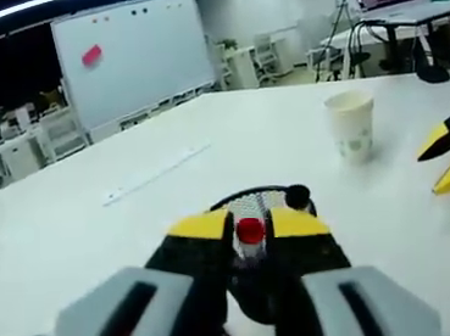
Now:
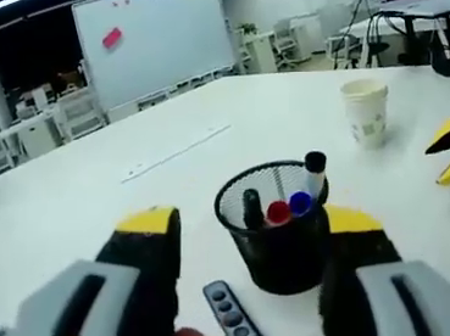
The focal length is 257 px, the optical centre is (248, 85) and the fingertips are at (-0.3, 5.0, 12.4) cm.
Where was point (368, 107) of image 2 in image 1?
[354, 122]
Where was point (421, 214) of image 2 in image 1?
[417, 228]
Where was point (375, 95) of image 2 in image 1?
[360, 109]
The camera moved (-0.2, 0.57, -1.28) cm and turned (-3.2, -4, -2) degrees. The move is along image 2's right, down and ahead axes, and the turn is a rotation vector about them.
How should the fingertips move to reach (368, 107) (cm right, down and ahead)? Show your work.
Match in image 1: (354, 122)
Lens distortion: too large to triangulate
Depth ≈ 32.7 cm
Right of the camera ≈ 16.7 cm
Down from the camera ≈ 3.1 cm
From the fingertips = (right, down, depth) − fingertips = (16.7, 3.1, 32.7) − (-0.3, 5.0, 12.4) = (17.0, -1.9, 20.3) cm
If I closed now, would that point be between the fingertips? no
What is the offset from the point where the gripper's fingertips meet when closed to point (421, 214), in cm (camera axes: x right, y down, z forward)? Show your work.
Match in image 1: (417, 228)
Lens distortion: too large to triangulate
Depth ≈ 19.8 cm
Right of the camera ≈ 18.1 cm
Down from the camera ≈ 13.6 cm
From the fingertips = (right, down, depth) − fingertips = (18.1, 13.6, 19.8) − (-0.3, 5.0, 12.4) = (18.4, 8.6, 7.4) cm
If I closed now, would that point be between the fingertips? no
